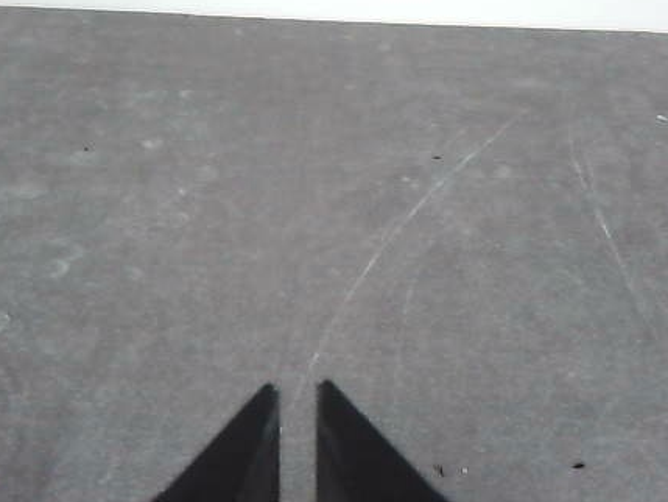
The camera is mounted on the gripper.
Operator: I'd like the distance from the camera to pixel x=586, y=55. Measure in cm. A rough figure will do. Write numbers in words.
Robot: Sixty-eight centimetres
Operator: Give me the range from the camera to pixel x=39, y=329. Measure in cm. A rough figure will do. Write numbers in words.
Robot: Thirty centimetres
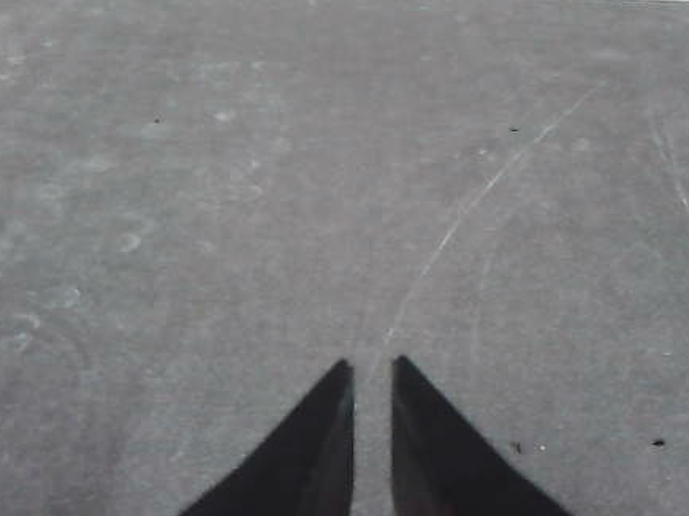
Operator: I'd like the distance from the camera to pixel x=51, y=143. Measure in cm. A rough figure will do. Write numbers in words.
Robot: Forty-one centimetres
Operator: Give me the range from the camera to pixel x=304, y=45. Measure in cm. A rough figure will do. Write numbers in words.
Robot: Fifty-six centimetres
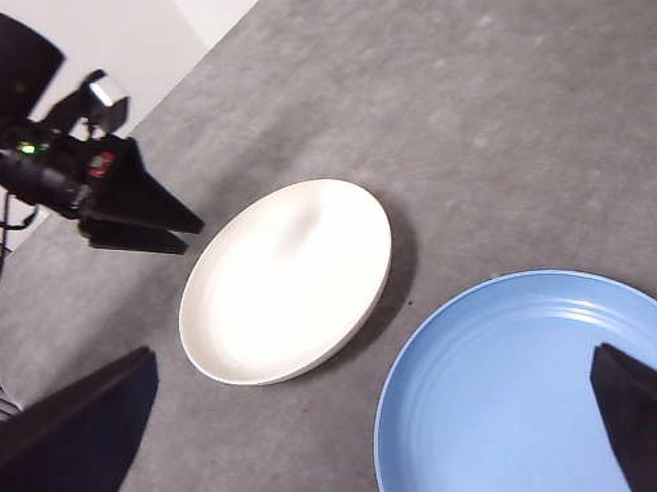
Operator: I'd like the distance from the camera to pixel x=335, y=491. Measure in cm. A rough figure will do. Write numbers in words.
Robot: Thirty-nine centimetres
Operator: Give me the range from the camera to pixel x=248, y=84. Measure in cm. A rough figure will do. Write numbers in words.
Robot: Seventy-six centimetres
